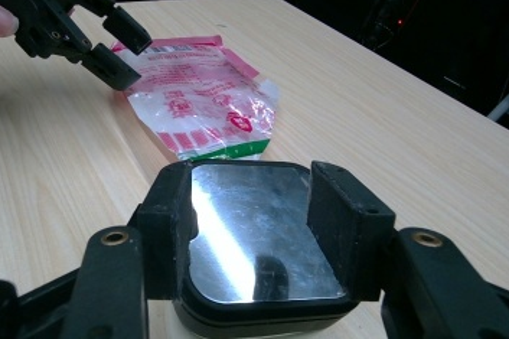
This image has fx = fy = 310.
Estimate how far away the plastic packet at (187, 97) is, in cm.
31.2
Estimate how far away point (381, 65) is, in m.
0.493
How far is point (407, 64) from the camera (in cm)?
172.7
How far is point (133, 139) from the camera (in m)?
0.276
